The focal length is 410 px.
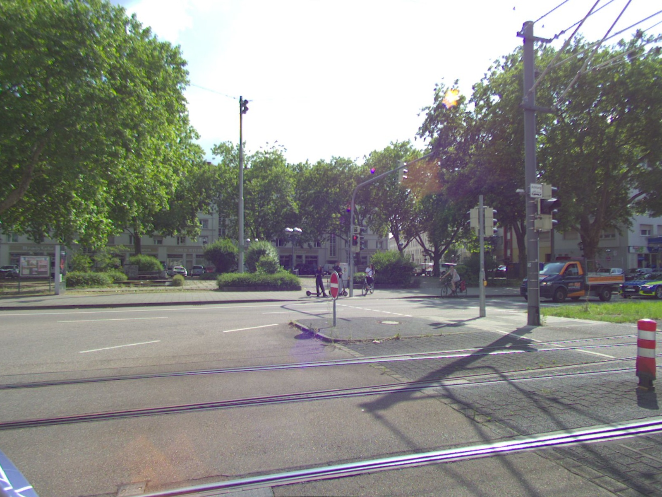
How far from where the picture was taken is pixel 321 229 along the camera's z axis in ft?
207

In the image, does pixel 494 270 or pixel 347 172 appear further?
pixel 347 172

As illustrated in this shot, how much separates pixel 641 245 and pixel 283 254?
5416cm

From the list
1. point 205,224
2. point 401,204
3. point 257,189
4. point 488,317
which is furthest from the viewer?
point 205,224

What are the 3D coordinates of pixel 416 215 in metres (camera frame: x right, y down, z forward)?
(10.91, -4.10, 53.13)

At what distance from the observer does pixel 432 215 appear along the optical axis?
52.8 metres

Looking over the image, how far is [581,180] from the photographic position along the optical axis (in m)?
30.3

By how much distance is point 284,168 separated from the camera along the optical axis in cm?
5461

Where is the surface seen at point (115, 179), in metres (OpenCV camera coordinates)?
(-12.96, -4.02, 24.36)

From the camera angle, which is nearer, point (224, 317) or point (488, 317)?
point (488, 317)

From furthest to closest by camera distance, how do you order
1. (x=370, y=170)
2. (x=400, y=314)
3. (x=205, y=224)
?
(x=205, y=224) > (x=370, y=170) > (x=400, y=314)

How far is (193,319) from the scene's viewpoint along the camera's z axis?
12731mm

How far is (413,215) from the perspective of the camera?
174 ft

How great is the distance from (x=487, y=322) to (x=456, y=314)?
2327mm

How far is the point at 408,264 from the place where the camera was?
27.9 metres

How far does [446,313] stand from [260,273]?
14.6 meters

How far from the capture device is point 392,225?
213 ft

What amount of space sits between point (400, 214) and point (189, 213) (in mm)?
26397

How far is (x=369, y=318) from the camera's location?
12240 mm

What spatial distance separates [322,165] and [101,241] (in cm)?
3099

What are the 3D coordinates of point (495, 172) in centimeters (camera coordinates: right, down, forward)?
(1346, -610, 3436)

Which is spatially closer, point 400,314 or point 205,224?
point 400,314

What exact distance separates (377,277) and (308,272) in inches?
1843
